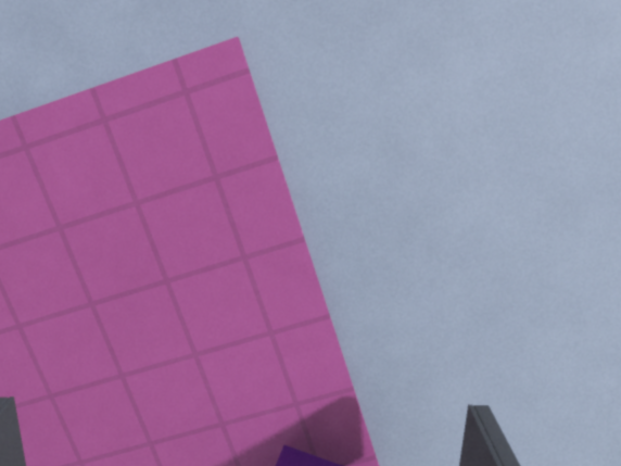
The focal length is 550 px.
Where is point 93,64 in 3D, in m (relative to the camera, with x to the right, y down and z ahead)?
(-0.050, -0.039, 0.126)

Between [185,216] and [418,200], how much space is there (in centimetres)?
5.5

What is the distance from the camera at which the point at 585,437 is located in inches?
5.57

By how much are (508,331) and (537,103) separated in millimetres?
55

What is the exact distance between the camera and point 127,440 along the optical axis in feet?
0.470

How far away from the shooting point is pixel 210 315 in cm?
13.5

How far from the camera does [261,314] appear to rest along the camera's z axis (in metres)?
0.135

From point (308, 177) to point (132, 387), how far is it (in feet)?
0.229

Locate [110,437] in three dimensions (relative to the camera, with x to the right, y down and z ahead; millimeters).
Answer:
(-53, 54, 143)

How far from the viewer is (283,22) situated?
4.83 inches

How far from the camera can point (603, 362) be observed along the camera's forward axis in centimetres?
13.7

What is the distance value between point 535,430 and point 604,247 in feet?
0.164

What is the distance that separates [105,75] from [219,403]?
0.084m

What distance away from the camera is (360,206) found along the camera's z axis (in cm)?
13.1

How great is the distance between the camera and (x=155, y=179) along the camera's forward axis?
12.8 centimetres

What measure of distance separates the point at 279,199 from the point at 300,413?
55 millimetres

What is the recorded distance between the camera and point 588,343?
0.136 meters

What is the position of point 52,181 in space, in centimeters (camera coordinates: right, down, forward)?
(-6.1, -1.2, 12.9)
